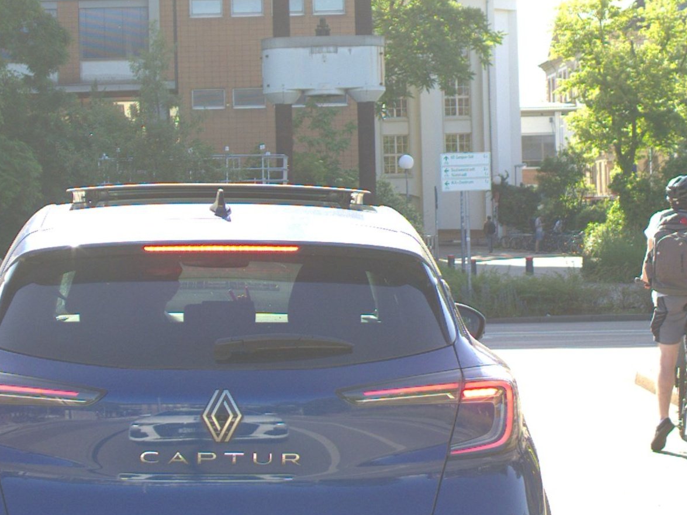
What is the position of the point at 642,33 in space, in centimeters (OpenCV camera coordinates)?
(1173, -873, 7897)

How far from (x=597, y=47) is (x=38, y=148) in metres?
31.1

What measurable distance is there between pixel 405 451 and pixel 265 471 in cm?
35

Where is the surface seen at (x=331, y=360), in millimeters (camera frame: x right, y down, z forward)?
(-30, 254, 4973)

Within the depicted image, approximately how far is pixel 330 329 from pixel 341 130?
210ft

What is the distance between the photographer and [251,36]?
260 ft

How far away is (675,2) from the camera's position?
78487 millimetres

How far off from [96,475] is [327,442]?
1.86 ft

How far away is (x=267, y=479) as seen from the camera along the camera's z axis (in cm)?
489

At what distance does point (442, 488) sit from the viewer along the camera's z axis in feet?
16.2

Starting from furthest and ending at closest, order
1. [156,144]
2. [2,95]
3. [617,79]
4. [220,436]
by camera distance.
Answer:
[617,79]
[2,95]
[156,144]
[220,436]

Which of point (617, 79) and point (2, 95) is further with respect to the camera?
point (617, 79)

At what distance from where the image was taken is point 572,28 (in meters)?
79.4

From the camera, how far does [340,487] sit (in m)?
4.91

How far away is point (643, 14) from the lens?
71.0 meters

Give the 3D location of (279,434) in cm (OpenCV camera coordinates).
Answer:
(-16, 42, 486)

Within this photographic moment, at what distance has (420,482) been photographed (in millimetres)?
4948

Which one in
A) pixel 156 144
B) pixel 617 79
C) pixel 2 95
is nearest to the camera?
pixel 156 144

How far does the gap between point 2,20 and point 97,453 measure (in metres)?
50.2

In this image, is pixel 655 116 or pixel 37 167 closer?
pixel 37 167

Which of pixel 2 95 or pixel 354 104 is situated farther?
pixel 354 104

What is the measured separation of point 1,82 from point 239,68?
88.0ft

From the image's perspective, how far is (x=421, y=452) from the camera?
4940mm
